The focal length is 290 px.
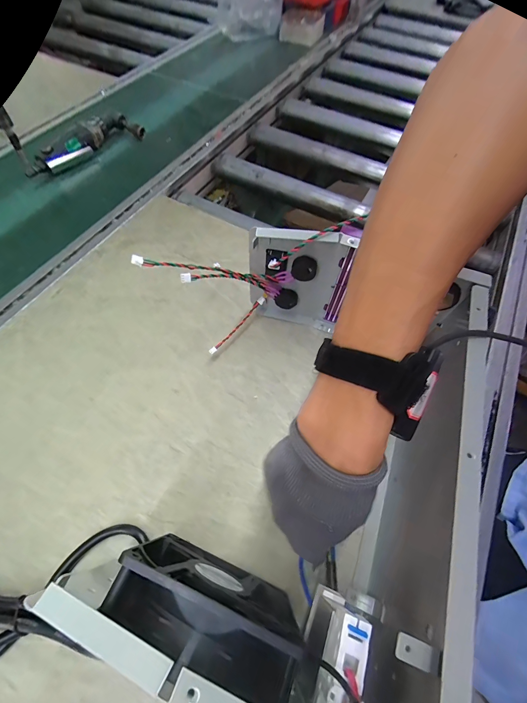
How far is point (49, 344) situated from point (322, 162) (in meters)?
0.69

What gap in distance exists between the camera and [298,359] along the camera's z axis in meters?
0.39

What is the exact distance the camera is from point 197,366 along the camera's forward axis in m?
0.38

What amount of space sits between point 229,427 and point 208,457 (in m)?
0.04

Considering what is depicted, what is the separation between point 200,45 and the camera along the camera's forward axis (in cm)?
83.4

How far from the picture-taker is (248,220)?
1.799ft

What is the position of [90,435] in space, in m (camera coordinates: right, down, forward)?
(-0.202, 0.099, 0.338)

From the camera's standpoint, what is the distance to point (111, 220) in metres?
0.51

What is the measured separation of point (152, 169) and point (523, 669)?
3.099ft

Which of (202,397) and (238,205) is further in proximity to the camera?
(238,205)

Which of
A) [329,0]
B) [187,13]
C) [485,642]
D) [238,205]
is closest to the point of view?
[485,642]

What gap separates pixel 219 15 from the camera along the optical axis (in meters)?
0.88

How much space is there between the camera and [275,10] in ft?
2.80

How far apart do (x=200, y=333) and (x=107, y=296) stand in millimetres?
155

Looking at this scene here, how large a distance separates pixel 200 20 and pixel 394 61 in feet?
2.29

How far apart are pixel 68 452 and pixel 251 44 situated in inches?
45.80

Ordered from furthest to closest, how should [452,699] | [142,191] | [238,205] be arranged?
[238,205]
[142,191]
[452,699]

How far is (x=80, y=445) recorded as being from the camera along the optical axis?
0.33 meters

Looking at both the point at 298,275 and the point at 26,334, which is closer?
the point at 298,275

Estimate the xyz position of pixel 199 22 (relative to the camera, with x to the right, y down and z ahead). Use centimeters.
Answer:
(-21.8, -112.8, 102.0)

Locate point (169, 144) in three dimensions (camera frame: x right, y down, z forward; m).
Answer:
(-0.199, -0.438, 0.624)

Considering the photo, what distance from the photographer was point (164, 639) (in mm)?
156

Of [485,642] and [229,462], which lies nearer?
[229,462]
